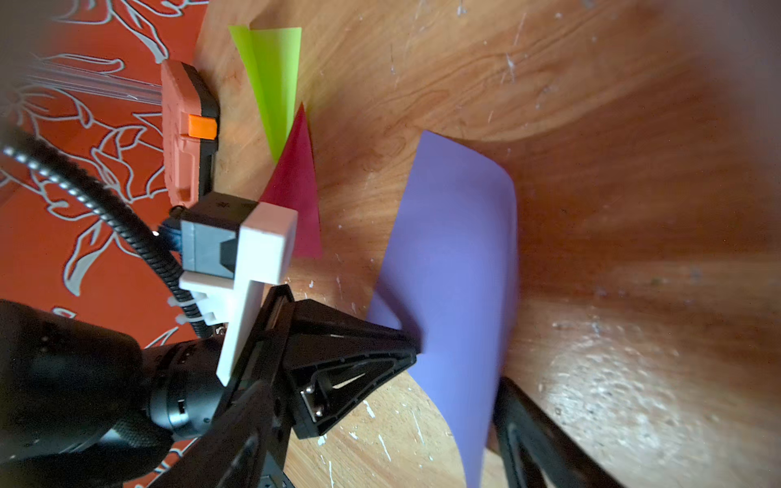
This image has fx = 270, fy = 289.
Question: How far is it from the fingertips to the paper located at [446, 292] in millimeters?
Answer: Roughly 82 millimetres

